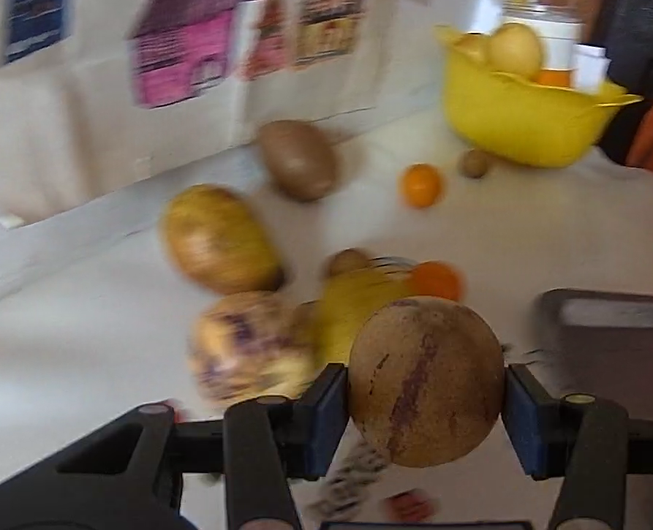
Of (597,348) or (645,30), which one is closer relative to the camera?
(597,348)

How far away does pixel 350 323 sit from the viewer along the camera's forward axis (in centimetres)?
22.2

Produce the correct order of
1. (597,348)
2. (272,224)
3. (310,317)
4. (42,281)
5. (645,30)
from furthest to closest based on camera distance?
(645,30) > (272,224) > (597,348) > (42,281) > (310,317)

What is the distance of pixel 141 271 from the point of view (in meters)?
0.29

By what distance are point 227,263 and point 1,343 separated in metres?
0.12

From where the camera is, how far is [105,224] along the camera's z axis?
0.30 metres

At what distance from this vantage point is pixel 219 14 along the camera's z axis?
0.971 feet

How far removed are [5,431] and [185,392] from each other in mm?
86

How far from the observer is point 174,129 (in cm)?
30.8

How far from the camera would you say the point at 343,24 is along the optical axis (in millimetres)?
401

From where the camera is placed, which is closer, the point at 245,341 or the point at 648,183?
the point at 245,341

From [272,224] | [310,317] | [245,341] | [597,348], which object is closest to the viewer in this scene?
[245,341]

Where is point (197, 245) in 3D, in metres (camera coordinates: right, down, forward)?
(-0.065, -0.009, 0.267)

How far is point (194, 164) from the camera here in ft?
1.13

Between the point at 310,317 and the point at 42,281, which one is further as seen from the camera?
the point at 42,281

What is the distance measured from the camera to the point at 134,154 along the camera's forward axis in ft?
0.94

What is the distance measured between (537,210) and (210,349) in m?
0.34

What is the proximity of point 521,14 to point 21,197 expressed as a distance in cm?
44.3

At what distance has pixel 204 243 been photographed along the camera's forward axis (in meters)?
0.27

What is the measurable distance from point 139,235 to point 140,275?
3.9cm

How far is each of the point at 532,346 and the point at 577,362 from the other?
0.03 metres

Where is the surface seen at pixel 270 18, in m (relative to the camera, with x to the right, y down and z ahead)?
(-0.042, -0.161, 0.332)

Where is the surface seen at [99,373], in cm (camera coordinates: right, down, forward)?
(-10.6, 4.9, 23.2)
